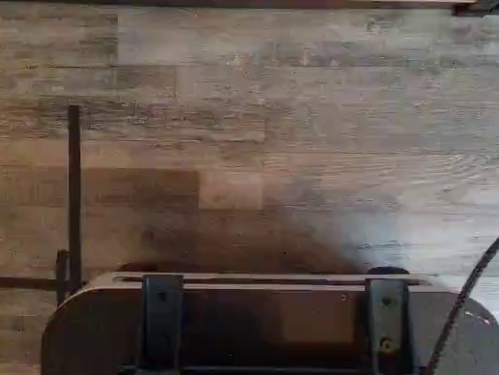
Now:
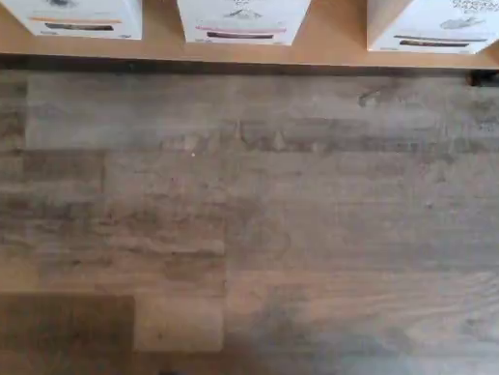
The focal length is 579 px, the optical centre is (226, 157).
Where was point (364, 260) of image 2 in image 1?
[367, 146]
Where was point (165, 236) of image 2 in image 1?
[221, 128]
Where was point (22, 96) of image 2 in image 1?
[114, 24]
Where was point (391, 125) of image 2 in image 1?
[391, 45]
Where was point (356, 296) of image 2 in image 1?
[360, 172]
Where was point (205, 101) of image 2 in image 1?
[250, 28]
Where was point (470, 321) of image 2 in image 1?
[445, 190]
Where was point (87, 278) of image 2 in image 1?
[165, 158]
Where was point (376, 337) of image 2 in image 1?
[374, 201]
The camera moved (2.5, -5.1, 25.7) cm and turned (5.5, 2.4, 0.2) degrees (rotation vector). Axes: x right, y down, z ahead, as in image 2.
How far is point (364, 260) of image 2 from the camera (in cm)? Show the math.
In image 1: (367, 146)
Lens distortion: small
Without the rotation = (367, 146) rotated by (-5.5, -2.4, -0.2) degrees = (342, 201)
Disparity in y = 201 − 260 = -59 px
Pixels from centre = 201 − 157 = 44 px
Depth = (focal length × move down − pixels from centre × move ahead) ÷ disparity = (579 × (-5.1) − 44 × 25.7) ÷ (-59) = (-2952.9 − 1130.8) ÷ (-59) = -4083.7 ÷ (-59) = 69.2 cm
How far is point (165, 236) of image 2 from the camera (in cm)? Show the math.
In image 1: (221, 128)
Lens distortion: small
Without the rotation = (221, 128) rotated by (-5.5, -2.4, -0.2) degrees = (197, 184)
Disparity in y = 184 − 236 = -52 px
Pixels from centre = 184 − 157 = 27 px
Depth = (focal length × move down − pixels from centre × move ahead) ÷ disparity = (579 × (-5.1) − 27 × 25.7) ÷ (-52) = (-2952.9 − 693.9) ÷ (-52) = -3646.8 ÷ (-52) = 70.1 cm
